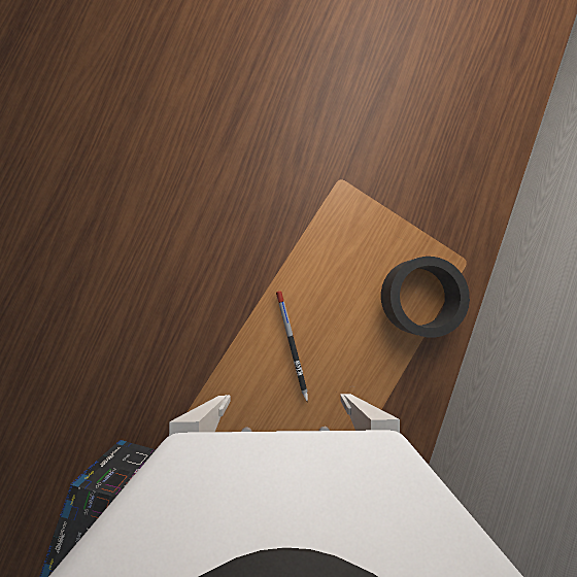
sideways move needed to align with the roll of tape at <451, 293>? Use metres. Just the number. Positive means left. -0.214
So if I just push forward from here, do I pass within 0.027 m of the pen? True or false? true
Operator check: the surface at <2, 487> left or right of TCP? left
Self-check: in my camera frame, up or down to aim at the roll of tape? up
